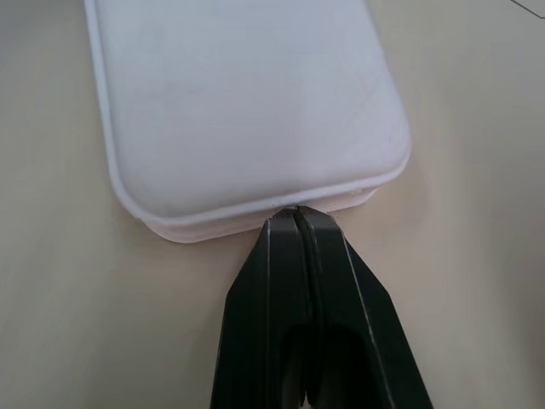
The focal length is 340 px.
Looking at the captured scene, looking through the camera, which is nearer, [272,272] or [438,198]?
[272,272]

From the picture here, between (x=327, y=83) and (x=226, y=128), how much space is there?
3.4 cm

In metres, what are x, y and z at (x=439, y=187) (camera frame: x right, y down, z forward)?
(0.058, -0.006, 0.112)

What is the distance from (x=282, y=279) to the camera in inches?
2.42

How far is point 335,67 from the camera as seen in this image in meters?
0.10

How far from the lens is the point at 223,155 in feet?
0.29

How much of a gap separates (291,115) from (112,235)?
6.2 centimetres

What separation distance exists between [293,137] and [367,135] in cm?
2.1

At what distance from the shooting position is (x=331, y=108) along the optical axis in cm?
9.6

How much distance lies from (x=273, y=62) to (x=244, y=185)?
0.04 metres

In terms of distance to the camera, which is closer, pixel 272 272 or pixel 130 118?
pixel 272 272

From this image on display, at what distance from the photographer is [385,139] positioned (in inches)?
3.69

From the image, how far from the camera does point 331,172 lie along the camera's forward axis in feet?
0.29

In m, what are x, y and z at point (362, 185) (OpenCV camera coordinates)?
(0.025, -0.005, 0.091)

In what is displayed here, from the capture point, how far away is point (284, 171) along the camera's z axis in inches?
3.46

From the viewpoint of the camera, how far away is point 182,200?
0.08 m

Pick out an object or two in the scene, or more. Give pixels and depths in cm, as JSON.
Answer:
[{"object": "box", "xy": [248, 101], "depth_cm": 9.3}]
